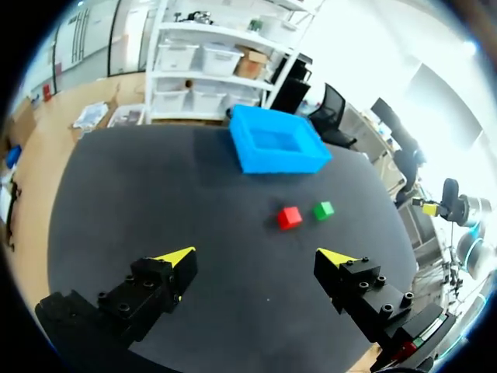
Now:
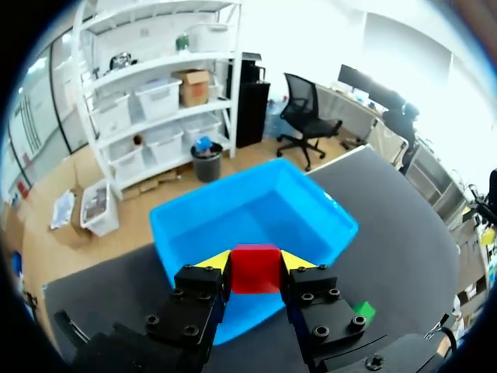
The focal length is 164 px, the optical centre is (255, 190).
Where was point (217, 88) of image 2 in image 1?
[267, 72]
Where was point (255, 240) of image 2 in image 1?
[275, 147]
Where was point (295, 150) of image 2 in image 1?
hidden
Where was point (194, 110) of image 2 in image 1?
[242, 81]
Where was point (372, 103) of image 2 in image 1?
[390, 140]
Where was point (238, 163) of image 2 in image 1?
hidden
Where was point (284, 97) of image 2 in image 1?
[317, 103]
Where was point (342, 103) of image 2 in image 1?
[366, 130]
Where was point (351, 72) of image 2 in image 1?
[384, 107]
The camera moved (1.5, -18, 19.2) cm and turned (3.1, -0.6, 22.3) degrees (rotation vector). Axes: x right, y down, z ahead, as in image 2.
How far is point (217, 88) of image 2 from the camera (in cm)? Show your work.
In image 1: (267, 72)
Lens distortion: too large to triangulate
Estimated depth: about 112.2 cm
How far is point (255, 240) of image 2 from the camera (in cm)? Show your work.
In image 1: (275, 147)
Lens distortion: small
With the camera's turn undone = (275, 147) rotated by (-3.1, 0.6, -22.3) degrees = (261, 151)
Parallax in y = 151 - 240 = -89 px
Pixels from centre = 151 - 190 = -39 px
Depth = (focal length * move down - pixels from centre * move ahead) / parallax = (164 * (-18) - (-39) * 19.2) / (-89) = (-2952 - (-748.8)) / (-89) = -2203.2 / (-89) = 24.8 cm
